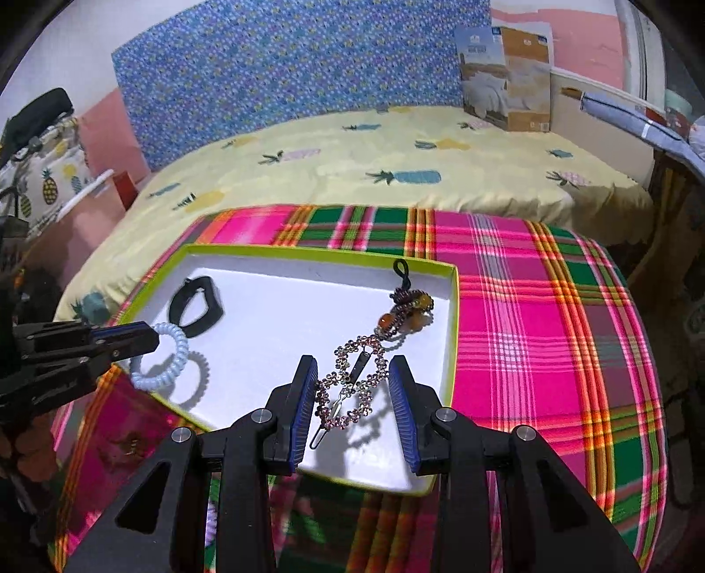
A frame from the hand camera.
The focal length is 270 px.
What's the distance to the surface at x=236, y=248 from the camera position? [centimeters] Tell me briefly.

The estimated depth of the surface at x=236, y=248 from the camera is 24.0 cm.

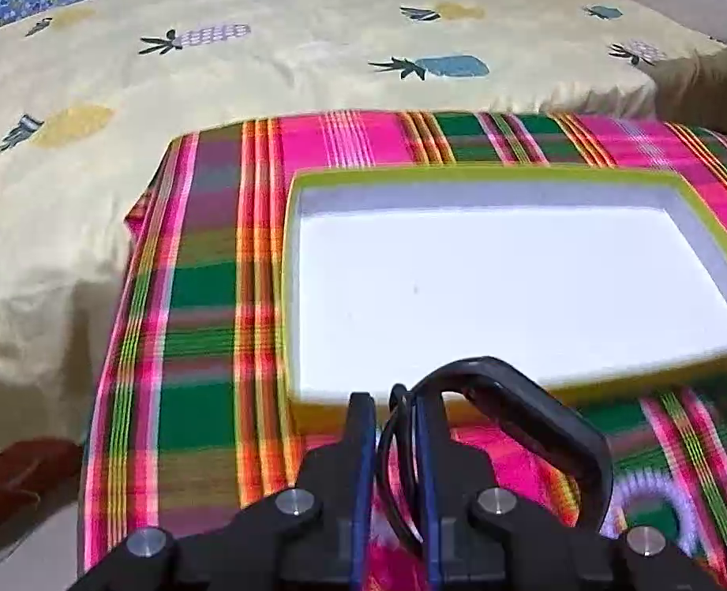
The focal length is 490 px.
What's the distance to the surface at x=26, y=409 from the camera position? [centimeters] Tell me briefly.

The estimated depth of the surface at x=26, y=409 from the camera is 39.4 cm.

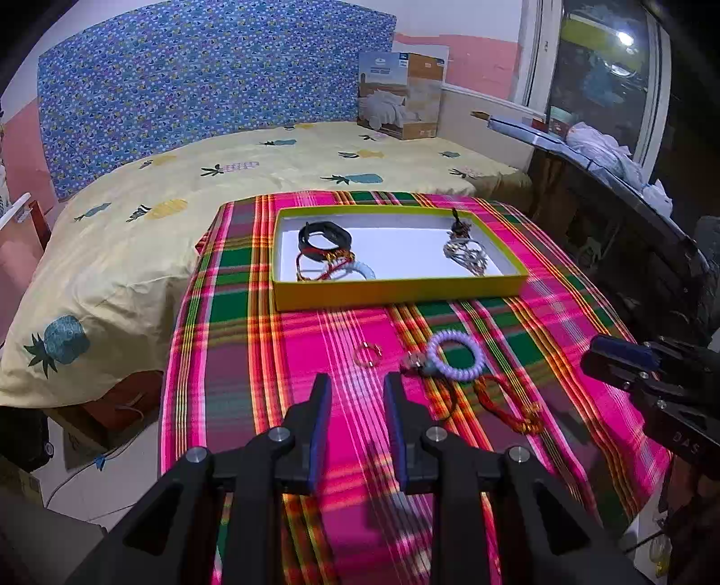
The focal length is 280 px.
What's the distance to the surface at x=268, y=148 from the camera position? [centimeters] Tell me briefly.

The estimated depth of the surface at x=268, y=148 from the camera is 93.6 cm.

